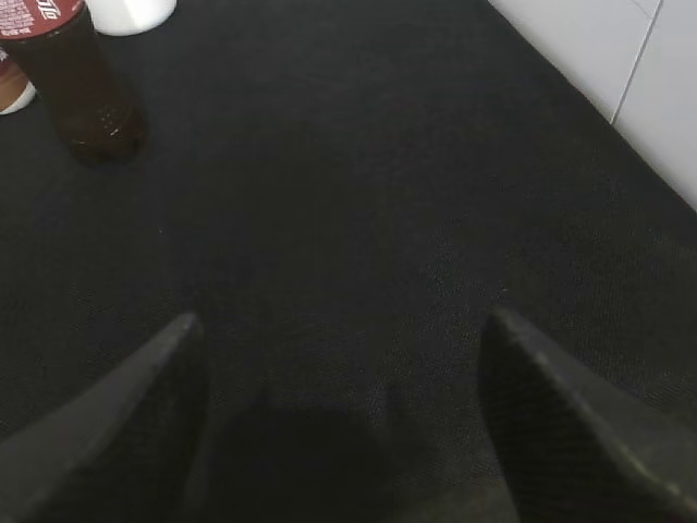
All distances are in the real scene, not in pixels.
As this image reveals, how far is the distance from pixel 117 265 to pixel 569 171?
0.32 m

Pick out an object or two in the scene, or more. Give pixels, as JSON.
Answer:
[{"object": "cola", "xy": [87, 92]}]

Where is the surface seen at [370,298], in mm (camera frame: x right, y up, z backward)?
(13, -35, -336)

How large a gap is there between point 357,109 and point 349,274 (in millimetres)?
151

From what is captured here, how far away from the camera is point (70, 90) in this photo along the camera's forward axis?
0.34 meters

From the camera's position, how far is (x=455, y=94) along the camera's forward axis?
42.8 centimetres

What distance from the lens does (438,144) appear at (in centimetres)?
40.1

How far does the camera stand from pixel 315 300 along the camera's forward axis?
338 millimetres

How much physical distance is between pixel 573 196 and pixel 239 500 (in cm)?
28.2

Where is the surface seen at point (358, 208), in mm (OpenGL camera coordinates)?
(6, 23, -375)

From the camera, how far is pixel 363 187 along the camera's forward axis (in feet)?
1.26

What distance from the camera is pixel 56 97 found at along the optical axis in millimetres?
341

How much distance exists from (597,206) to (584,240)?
30 mm

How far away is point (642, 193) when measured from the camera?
0.37 m

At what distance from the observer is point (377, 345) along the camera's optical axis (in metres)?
0.32
